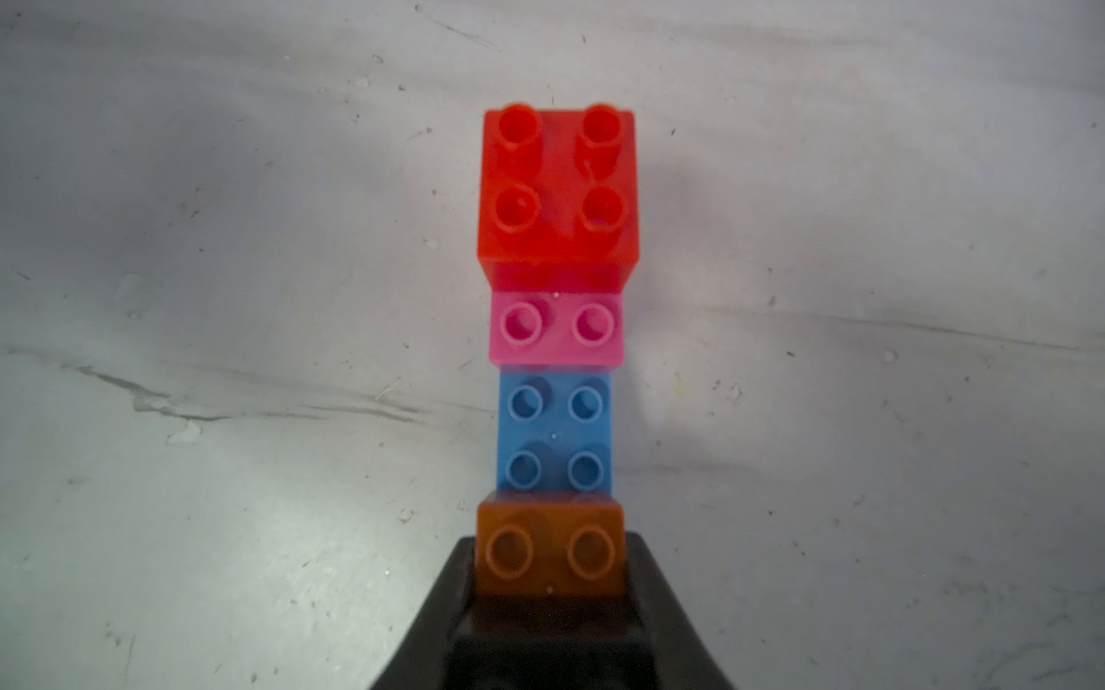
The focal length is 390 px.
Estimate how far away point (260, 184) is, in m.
0.14
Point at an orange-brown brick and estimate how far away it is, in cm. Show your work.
Pixel: (550, 540)
Edge pixels: (475, 543), (625, 543)
Span in pixels = 625 − 475 = 150 px
Actual span ≈ 3.0 cm
Distance = focal length × actual span ÷ span in pixels = 390 × 3.0 ÷ 150 = 7.8 cm
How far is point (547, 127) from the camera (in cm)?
8.4
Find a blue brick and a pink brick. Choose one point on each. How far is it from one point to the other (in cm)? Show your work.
Blue brick: at (554, 408), depth ≈ 9.6 cm
Pink brick: at (550, 329), depth ≈ 8.8 cm
Gap across the image ≈ 1.8 cm
Depth gap = 9.6 − 8.8 = 0.8 cm
Straight-line distance = √(gap across the image² + depth gap²) = √(1.8² + 0.8²) = 2.0 cm
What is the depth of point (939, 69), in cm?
14.9
